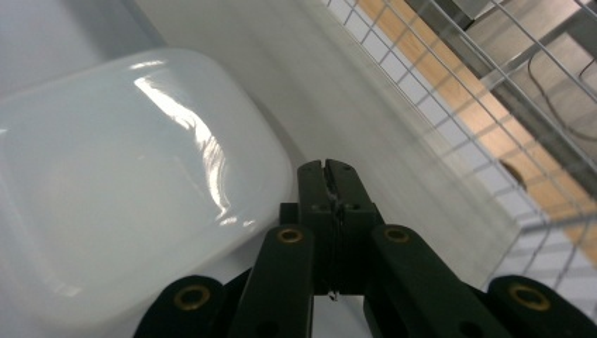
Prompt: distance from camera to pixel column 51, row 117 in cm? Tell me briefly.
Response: 14 centimeters, roughly.

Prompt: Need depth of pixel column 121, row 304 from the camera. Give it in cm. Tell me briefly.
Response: Somewhere near 13 centimeters.

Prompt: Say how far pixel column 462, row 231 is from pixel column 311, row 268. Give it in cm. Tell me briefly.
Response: Best guess: 22 centimeters.

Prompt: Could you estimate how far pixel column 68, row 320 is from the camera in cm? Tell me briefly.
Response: Maybe 12 centimeters.

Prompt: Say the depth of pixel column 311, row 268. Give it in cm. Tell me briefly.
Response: The camera is 6 centimeters from pixel column 311, row 268.

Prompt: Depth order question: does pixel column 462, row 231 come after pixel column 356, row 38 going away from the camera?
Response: no

